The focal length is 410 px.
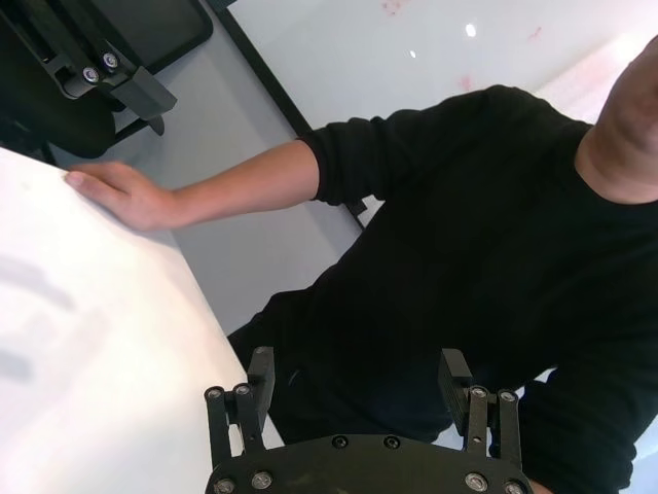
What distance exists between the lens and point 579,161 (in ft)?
1.683

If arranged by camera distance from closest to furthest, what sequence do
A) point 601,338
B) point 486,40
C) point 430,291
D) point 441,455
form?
point 441,455 → point 601,338 → point 430,291 → point 486,40

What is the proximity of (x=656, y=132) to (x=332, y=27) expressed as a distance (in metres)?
1.347

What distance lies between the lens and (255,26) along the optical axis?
161.6 cm

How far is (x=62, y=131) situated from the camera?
1.274 metres

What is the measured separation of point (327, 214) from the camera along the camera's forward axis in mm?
1409

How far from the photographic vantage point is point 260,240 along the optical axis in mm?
1469

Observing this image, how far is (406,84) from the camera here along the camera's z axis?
4.589 feet

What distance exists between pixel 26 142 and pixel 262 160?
1609 millimetres

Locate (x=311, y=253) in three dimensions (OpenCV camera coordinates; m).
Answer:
(-0.062, 0.015, 1.408)

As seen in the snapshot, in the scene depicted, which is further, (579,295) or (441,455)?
(579,295)

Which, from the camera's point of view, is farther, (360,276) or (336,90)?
(336,90)

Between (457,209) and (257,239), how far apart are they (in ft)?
3.268

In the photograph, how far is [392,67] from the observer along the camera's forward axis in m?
1.422

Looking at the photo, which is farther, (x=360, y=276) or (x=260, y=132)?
(x=260, y=132)

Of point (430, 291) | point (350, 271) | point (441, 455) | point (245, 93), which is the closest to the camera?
point (441, 455)

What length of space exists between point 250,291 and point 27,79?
3.133 feet

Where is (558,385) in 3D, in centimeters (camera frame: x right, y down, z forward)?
(27.3, 16.2, 47.8)

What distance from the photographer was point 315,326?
740 mm

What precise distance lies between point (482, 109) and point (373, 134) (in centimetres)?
16.5

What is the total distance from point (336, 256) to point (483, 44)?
866mm

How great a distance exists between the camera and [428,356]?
60.1 cm

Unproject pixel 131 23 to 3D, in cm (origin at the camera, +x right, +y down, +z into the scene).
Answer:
(-78.1, -89.3, 158.5)
